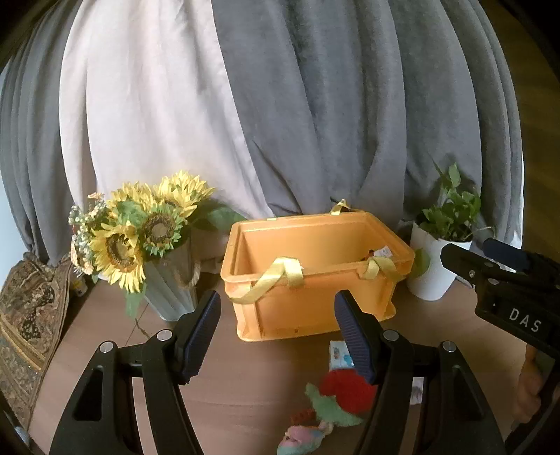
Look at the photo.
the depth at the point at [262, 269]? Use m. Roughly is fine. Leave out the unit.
0.46
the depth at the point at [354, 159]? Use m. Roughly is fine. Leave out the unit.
0.40
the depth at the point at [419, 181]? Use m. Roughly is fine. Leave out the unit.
0.42
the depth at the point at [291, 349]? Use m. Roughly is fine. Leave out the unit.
0.32
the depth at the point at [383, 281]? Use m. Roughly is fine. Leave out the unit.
0.30
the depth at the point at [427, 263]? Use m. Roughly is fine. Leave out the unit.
0.30
